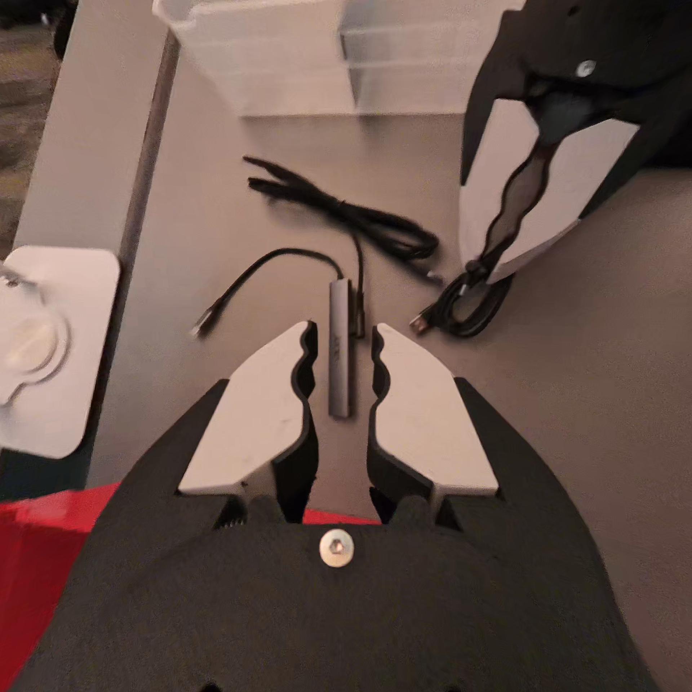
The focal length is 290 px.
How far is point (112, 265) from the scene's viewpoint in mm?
319

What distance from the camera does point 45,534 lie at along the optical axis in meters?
0.221

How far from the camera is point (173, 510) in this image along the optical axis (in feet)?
0.193

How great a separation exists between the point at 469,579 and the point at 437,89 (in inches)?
13.41

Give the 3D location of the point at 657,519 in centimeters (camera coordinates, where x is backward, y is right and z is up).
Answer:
(-20.8, 22.3, -12.5)

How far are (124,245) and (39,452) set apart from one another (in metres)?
0.235

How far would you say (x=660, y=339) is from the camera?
22.3 cm

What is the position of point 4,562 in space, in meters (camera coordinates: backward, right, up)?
(-0.199, -0.234, -0.149)

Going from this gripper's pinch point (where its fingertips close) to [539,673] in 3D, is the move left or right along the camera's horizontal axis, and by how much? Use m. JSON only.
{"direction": "right", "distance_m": 0.026}

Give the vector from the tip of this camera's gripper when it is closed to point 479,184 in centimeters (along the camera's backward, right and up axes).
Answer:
(-2.4, 7.8, 8.4)

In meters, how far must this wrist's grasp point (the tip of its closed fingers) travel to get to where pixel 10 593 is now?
0.303

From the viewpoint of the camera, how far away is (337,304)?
259 mm

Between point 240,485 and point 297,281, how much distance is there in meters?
0.239

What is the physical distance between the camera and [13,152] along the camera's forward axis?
1412 mm

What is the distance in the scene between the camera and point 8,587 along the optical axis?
203 millimetres

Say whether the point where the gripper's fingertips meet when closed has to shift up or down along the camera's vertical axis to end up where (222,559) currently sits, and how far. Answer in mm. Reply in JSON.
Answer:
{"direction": "down", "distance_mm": 45}

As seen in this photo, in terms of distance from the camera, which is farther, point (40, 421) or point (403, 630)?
point (40, 421)

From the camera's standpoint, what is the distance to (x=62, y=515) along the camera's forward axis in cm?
18.2

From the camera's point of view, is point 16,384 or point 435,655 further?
point 16,384

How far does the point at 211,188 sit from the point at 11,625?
1.295 ft

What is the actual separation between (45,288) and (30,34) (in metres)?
2.329

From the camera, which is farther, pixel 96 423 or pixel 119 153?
pixel 119 153

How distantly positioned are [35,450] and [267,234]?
331mm

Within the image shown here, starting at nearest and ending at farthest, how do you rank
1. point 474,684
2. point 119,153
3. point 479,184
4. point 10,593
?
point 474,684
point 479,184
point 10,593
point 119,153

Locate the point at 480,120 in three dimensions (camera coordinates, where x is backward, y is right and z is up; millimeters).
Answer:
(-156, 73, 121)

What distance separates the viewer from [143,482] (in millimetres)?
64

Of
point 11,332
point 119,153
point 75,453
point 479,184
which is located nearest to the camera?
point 479,184
